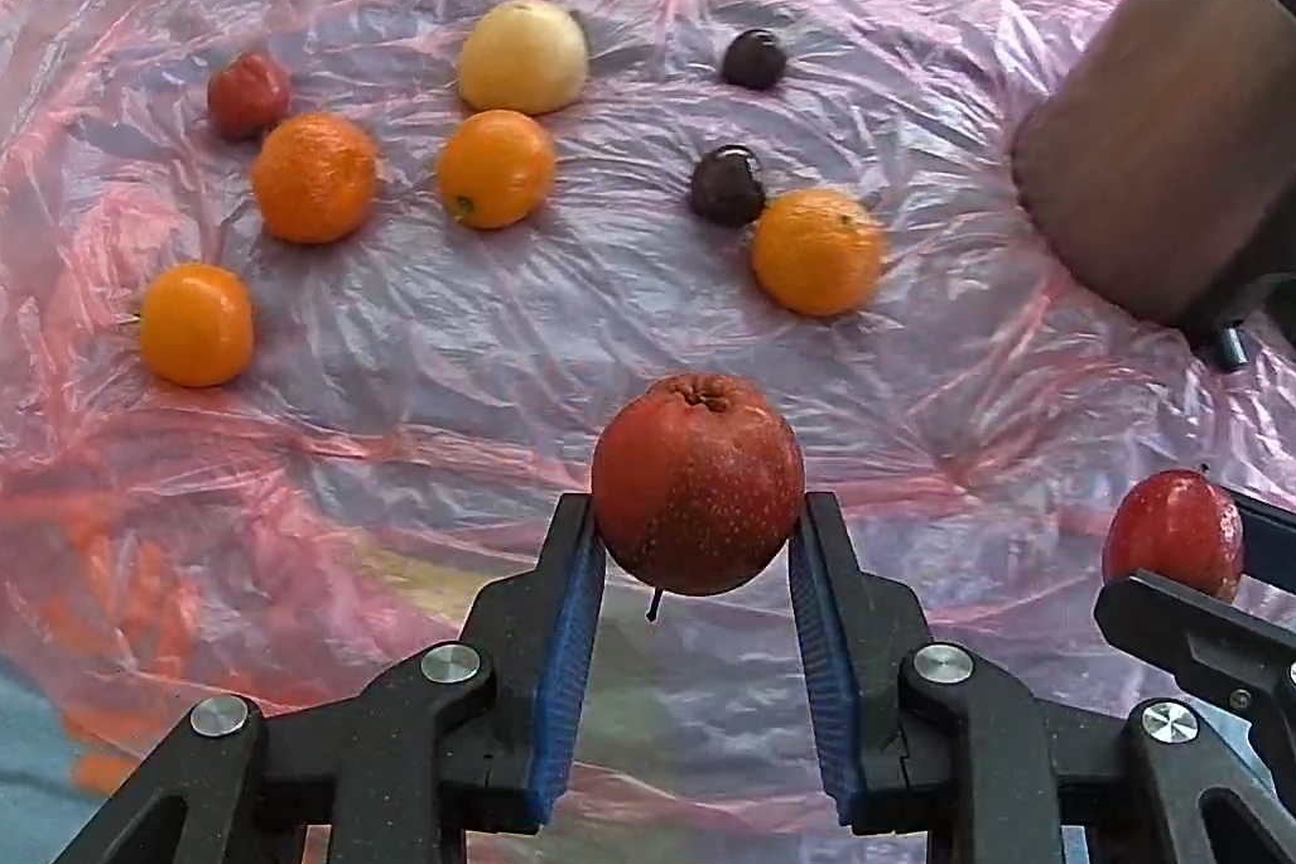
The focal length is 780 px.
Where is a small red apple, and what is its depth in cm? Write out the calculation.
Pixel: (695, 466)
Edges: (612, 554), (780, 417)
Apparent size = √((780 − 612)² + (554 − 417)²) = 217 px
True size ≈ 3.1 cm
Depth = focal length × true size / apparent size = 780 × 3.1 / 217 = 11.1 cm
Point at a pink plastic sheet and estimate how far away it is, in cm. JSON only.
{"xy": [275, 534], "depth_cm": 18.0}
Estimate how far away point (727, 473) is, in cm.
10.3
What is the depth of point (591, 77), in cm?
31.9
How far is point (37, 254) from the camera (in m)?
0.19
